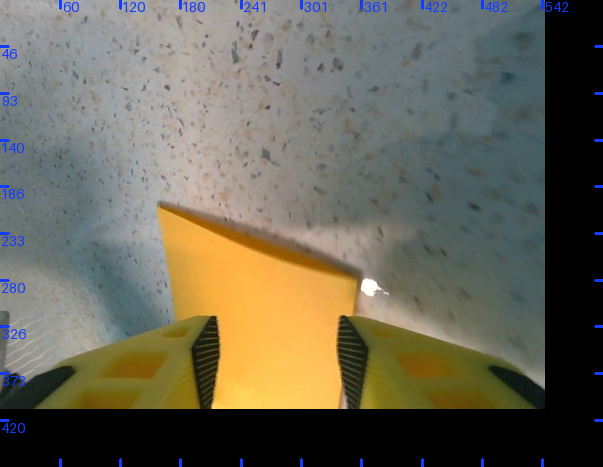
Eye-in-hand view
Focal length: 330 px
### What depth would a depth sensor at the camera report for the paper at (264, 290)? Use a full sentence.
The camera sees the paper at (264, 290) at a depth of 12.8 cm.

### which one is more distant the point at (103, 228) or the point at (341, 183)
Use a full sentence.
Checking the point at (103, 228) against the point at (341, 183), the farther from the camera turns out to be the point at (103, 228).

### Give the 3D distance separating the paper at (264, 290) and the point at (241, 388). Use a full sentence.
The estimated distance from the point at (241, 388) to the paper at (264, 290) is 6.7 cm.

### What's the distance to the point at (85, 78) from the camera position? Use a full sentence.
Looking through the camera, the point at (85, 78) is about 15.0 cm away.

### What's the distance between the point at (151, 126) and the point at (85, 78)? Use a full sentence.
Between the point at (151, 126) and the point at (85, 78), the distance is 4.7 cm.

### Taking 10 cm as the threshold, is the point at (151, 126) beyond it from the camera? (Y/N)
Y

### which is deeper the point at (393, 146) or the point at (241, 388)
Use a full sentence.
In terms of distance to the camera, between the point at (393, 146) and the point at (241, 388) the larger belongs to the point at (241, 388).

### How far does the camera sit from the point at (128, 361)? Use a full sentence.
In camera coordinates, the point at (128, 361) has a depth of 6.9 cm.

